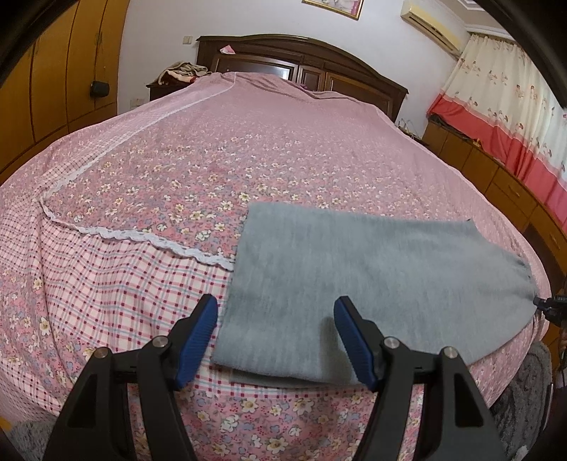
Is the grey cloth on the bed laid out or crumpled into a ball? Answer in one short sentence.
The grey cloth is laid out across the bed.

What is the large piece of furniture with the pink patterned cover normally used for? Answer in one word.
Sleeping

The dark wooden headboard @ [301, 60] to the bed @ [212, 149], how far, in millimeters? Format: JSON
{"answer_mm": 2056}

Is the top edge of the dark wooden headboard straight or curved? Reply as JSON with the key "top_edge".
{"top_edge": "curved"}

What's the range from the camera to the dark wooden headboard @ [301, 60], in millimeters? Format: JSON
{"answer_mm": 1534}

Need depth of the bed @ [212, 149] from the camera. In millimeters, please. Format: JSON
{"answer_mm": 296}

